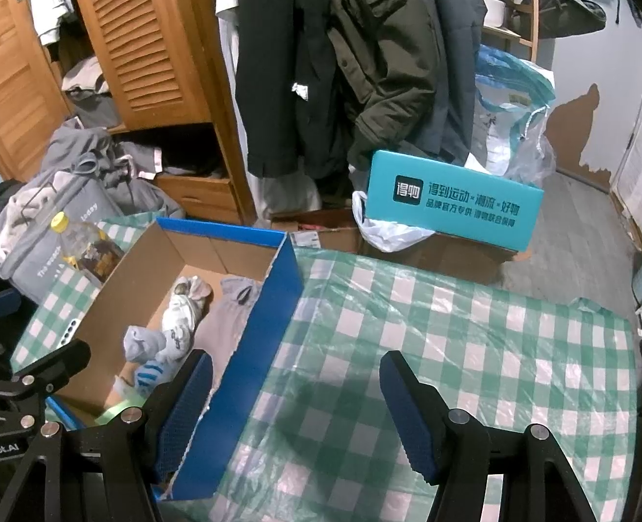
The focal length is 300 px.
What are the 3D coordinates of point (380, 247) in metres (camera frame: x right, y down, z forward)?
(0.116, -0.028, 0.579)

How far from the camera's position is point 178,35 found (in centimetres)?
50.1

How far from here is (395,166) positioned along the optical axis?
1.671 ft

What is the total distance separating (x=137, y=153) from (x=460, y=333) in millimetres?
1121

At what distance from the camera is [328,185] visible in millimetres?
928

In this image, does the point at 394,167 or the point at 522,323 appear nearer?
the point at 522,323

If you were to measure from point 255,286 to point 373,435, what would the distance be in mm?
225

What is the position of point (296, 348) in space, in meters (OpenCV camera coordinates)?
(-0.029, 0.107, 0.359)

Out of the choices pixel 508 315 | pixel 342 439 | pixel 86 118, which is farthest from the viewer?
pixel 86 118

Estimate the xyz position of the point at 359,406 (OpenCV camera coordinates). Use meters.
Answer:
(0.048, 0.168, 0.320)

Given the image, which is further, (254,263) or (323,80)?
(323,80)

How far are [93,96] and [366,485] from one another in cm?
132.3

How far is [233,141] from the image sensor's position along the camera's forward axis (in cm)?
79.4

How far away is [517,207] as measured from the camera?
0.47 m

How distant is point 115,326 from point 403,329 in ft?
1.30

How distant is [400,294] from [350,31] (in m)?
0.51

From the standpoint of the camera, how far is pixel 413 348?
1.193 feet

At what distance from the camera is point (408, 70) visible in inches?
15.70

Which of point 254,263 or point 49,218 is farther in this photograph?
point 49,218

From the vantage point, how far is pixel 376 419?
310 mm

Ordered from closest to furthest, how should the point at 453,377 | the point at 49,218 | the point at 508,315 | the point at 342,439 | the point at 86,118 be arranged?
the point at 342,439 < the point at 453,377 < the point at 508,315 < the point at 49,218 < the point at 86,118

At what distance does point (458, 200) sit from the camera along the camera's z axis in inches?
19.82

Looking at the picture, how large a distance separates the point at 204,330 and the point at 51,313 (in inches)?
16.19
